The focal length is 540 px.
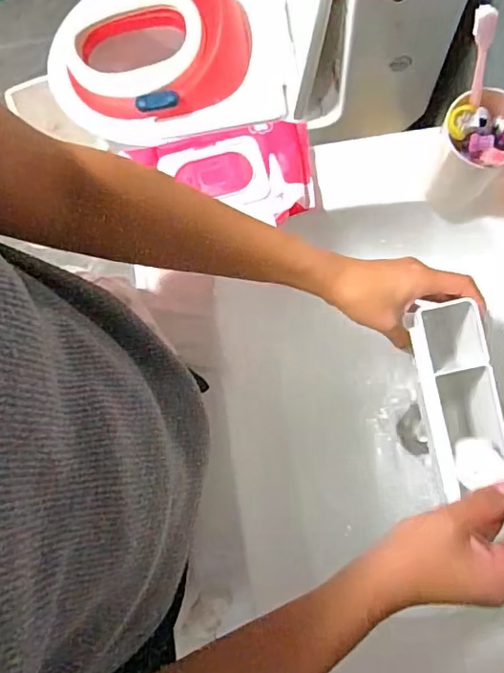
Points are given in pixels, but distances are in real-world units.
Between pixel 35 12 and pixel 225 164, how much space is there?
133.0 centimetres

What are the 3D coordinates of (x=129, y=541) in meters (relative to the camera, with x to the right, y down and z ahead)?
(-0.068, 0.116, 0.319)

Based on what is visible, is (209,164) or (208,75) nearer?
(209,164)

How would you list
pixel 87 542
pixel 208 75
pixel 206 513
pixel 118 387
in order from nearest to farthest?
pixel 87 542, pixel 118 387, pixel 206 513, pixel 208 75

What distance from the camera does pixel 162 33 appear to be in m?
0.970

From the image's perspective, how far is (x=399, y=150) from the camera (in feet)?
1.723

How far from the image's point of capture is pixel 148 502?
335 mm

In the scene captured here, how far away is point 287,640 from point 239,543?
157mm

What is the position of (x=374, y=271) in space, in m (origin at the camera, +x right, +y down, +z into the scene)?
(0.102, -0.054, 0.429)

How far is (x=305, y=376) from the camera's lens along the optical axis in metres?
0.632

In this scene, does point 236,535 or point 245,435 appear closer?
point 236,535

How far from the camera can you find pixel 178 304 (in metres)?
0.523

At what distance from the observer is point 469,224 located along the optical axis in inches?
20.72

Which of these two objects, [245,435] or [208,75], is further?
[208,75]

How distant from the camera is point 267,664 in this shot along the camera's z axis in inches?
13.26

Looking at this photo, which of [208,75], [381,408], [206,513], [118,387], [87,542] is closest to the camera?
[87,542]

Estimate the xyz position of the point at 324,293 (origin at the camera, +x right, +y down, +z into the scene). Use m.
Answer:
(0.062, -0.036, 0.434)

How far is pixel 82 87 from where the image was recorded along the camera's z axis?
3.109 feet

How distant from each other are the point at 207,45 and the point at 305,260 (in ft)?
2.127

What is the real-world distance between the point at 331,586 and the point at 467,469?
0.542 feet

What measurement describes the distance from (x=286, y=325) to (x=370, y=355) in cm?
10.5

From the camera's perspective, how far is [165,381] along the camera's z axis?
0.383 meters

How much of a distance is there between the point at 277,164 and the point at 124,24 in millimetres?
652
